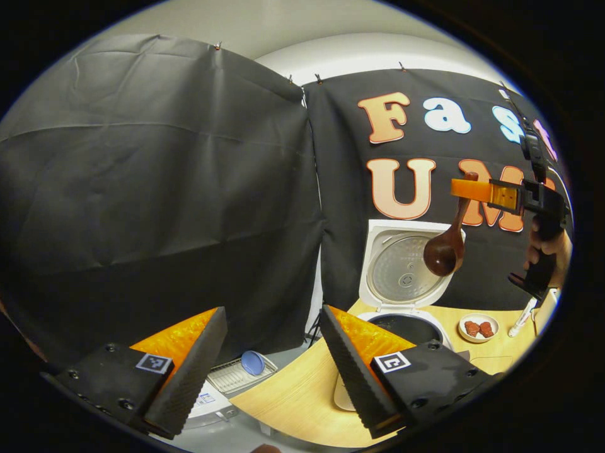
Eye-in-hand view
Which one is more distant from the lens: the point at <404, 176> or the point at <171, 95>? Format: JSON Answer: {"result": "point at <404, 176>"}
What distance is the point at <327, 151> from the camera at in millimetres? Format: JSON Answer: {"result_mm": 1056}
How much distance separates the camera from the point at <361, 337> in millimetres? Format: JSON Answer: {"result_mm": 100}
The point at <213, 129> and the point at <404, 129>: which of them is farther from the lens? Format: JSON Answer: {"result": "point at <404, 129>"}
